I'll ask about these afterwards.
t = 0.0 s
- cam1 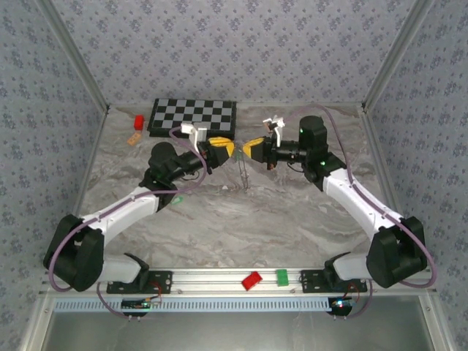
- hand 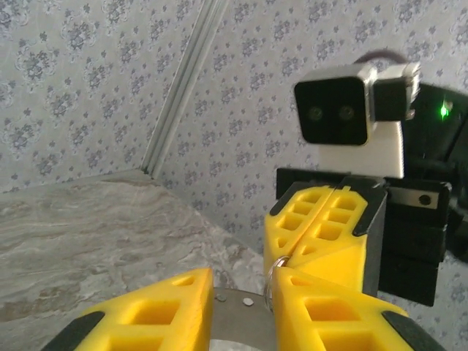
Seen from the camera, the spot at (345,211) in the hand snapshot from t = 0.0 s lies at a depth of 0.141 m.
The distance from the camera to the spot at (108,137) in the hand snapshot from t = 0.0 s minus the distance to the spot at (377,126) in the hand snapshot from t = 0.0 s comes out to 0.515 m.
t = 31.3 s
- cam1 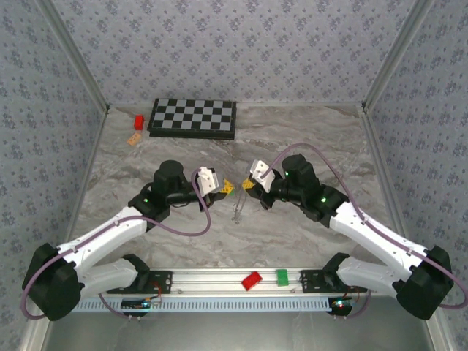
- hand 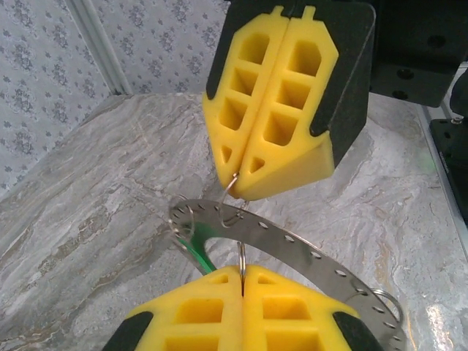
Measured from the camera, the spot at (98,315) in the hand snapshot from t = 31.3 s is 0.323 m away.
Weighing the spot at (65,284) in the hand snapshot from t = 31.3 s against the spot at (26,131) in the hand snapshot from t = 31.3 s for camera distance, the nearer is the spot at (65,284) in the hand snapshot from t = 31.3 s.
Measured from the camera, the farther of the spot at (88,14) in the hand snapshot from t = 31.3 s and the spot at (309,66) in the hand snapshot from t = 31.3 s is the spot at (88,14) in the hand snapshot from t = 31.3 s.
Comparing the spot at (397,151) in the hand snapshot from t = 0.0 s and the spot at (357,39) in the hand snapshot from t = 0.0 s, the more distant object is the spot at (357,39) in the hand snapshot from t = 0.0 s.
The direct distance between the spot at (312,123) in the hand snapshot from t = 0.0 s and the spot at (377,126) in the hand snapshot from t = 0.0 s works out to 0.037 m.
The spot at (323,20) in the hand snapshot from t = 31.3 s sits 0.087 m from the camera.
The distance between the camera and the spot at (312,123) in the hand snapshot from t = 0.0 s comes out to 0.174 m.
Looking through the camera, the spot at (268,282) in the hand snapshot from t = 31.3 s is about 0.080 m away.
